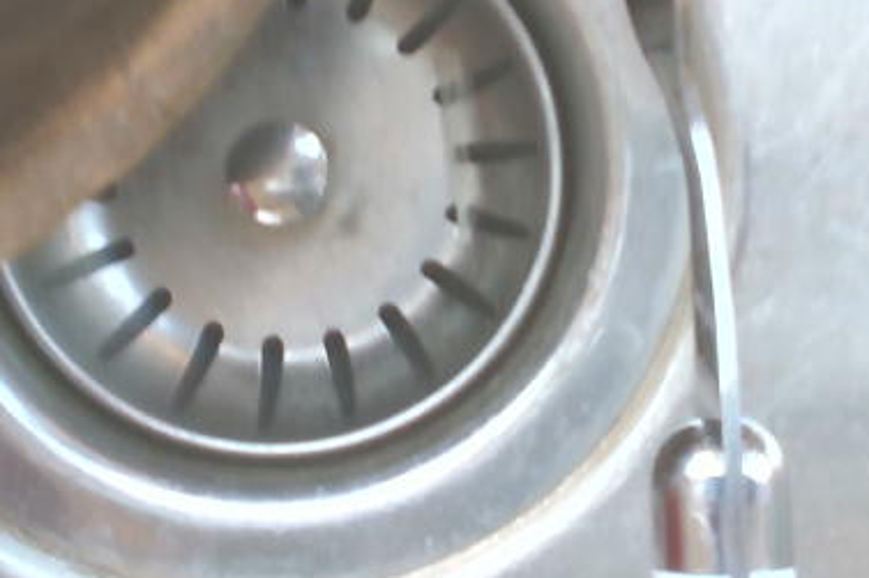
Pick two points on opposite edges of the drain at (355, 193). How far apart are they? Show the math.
Real span ≈ 7.5 cm
Endpoints: (148, 428), (513, 16)
Span in pixels = √((513 - 148)² + (428 - 16)²) = 550 px
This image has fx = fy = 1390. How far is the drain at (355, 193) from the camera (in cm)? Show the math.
Depth = focal length · real span / span in pixels = 1390 · 7.5 / 550 = 19.0 cm
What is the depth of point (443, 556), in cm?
18.4
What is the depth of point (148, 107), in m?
0.12
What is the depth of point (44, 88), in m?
0.14
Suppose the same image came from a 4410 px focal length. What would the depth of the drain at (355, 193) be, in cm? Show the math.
Depth = focal length · real span / span in pixels = 4410 · 7.5 / 550 = 60.1 cm
